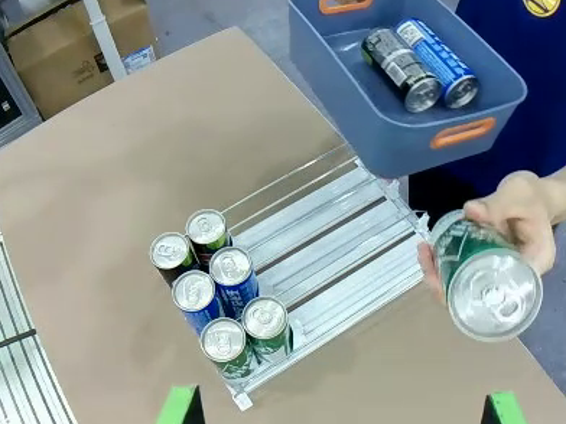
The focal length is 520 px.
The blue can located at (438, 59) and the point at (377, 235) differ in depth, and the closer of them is the blue can located at (438, 59).
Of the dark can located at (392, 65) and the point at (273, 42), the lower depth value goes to the dark can located at (392, 65).
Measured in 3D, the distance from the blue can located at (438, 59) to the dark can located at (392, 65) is 6 cm.
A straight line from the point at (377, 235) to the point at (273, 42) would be 171 cm long.
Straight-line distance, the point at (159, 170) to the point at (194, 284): 33 cm.
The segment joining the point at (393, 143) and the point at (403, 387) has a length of 34 cm.
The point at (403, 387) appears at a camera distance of 66 cm.
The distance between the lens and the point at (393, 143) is 52 cm.
